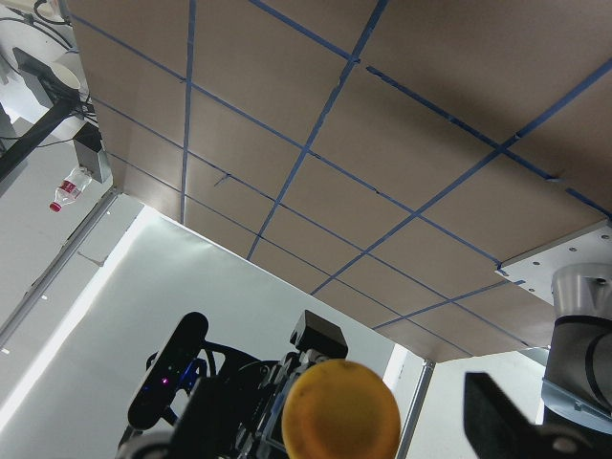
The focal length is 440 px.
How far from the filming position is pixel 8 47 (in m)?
1.10

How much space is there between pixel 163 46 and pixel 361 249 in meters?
0.59

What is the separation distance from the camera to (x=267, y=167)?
36.43 inches

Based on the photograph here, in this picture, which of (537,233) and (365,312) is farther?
(365,312)

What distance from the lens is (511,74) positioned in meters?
0.52

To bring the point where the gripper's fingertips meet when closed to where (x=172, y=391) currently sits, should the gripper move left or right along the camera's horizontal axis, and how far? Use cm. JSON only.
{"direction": "left", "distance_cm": 10.8}

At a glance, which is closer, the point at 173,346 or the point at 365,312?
the point at 173,346

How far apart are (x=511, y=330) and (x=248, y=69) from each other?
84.9 cm

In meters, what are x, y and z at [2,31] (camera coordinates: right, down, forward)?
(-0.728, -0.473, 1.049)

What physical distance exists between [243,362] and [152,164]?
936mm

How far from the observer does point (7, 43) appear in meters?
1.09

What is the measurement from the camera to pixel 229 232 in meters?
1.31

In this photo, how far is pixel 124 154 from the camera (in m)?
1.16

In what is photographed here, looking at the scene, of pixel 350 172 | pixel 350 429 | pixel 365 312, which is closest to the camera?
pixel 350 429

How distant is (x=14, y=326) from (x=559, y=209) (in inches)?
54.38

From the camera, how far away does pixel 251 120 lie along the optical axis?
2.666 ft

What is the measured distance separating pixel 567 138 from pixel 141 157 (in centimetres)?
95.5

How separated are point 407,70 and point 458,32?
0.280ft

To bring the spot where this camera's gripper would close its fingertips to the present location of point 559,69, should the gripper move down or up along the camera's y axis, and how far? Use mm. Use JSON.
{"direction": "up", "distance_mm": 235}

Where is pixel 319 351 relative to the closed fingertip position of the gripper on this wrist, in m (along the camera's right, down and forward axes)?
(-0.005, 0.014, 0.103)

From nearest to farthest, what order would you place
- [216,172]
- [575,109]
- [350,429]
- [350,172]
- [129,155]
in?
[350,429] → [575,109] → [350,172] → [216,172] → [129,155]

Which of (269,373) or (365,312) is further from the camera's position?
(365,312)

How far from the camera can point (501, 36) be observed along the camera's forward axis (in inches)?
19.20

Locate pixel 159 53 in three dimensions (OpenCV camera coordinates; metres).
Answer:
(-0.254, -0.302, 0.759)

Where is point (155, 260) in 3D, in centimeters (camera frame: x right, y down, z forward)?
(-83.6, 17.0, 243.8)

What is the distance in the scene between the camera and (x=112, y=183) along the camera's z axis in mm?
1466

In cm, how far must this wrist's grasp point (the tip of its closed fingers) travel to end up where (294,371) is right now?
10.6
